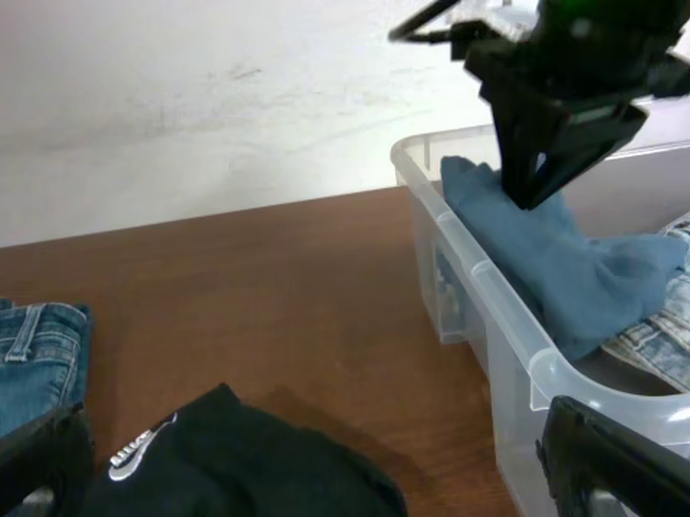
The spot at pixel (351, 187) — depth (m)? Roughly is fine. The depth is 0.63 metres.
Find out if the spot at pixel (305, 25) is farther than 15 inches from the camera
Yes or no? yes
